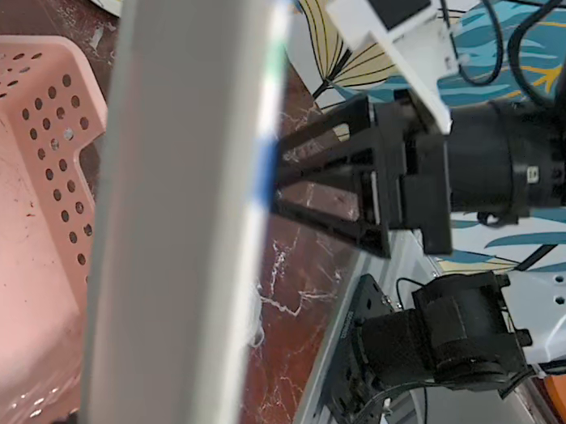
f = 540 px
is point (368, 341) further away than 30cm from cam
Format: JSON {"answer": true}
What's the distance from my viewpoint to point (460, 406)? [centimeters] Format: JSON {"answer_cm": 82.9}
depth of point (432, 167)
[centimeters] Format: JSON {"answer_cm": 32.5}
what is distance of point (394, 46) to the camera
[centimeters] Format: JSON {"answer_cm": 32.3}
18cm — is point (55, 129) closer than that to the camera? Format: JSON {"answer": false}
